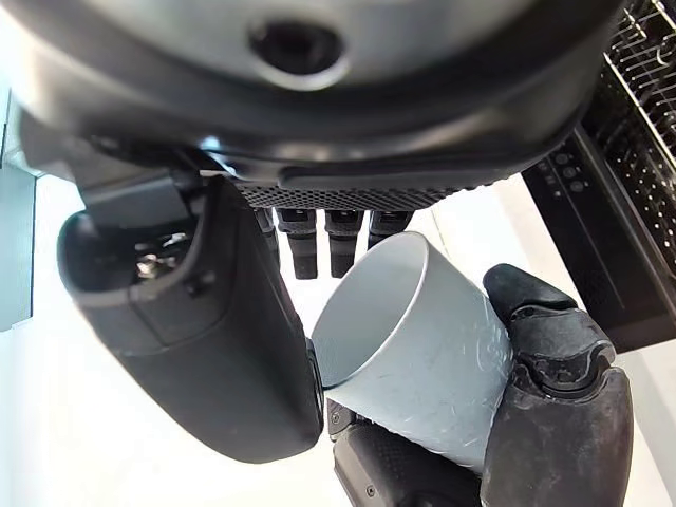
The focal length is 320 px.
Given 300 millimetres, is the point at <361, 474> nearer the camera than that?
yes
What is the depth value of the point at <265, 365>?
6.3 centimetres
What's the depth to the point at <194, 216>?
5.3 centimetres
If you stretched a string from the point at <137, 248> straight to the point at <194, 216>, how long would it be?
1.1 centimetres
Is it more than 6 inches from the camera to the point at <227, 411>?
no
